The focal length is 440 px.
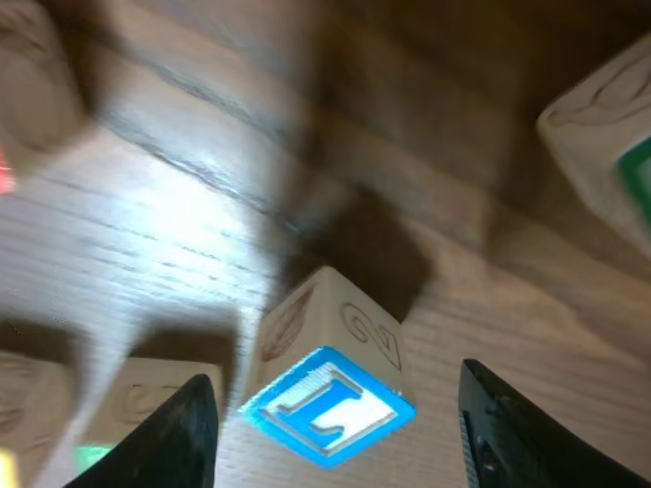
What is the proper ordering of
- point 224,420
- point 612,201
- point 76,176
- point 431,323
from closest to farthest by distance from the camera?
point 612,201, point 76,176, point 431,323, point 224,420

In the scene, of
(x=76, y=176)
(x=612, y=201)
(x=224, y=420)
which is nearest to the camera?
(x=612, y=201)

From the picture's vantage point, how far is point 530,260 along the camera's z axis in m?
0.114

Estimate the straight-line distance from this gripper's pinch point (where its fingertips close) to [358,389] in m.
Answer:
0.008

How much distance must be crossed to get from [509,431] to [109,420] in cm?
9.7

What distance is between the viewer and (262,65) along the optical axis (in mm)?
91

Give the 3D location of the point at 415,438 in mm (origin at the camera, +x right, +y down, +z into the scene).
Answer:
(31, 66, 149)

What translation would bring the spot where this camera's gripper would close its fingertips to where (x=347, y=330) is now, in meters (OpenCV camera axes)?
(0.006, -0.015, 0.004)

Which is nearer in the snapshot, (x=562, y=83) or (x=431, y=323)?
(x=562, y=83)

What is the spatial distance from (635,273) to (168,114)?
124mm

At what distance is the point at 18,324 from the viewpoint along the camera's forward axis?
127mm

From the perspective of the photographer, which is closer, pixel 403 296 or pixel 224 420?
pixel 403 296

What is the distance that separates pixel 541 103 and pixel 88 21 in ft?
0.315

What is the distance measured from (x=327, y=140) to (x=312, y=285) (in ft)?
0.119

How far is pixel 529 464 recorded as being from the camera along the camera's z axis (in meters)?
0.062

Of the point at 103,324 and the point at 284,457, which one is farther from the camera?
the point at 284,457

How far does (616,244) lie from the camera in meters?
0.112

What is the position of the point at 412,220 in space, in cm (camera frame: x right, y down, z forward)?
(2.2, -0.6, 10.9)

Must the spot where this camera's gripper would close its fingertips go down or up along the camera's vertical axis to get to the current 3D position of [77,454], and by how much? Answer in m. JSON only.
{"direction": "down", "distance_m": 0.018}

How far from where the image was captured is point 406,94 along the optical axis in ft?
0.309

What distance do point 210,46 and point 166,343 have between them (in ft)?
0.275

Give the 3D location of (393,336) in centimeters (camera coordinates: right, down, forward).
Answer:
(1.8, 2.4, 11.4)

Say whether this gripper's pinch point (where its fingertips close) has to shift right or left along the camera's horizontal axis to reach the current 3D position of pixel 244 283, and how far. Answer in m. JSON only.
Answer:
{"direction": "left", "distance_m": 0.021}

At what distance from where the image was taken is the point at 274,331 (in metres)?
0.112

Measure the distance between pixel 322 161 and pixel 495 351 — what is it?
0.077 m

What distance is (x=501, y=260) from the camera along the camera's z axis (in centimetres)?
11.5

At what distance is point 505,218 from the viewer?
0.108 metres
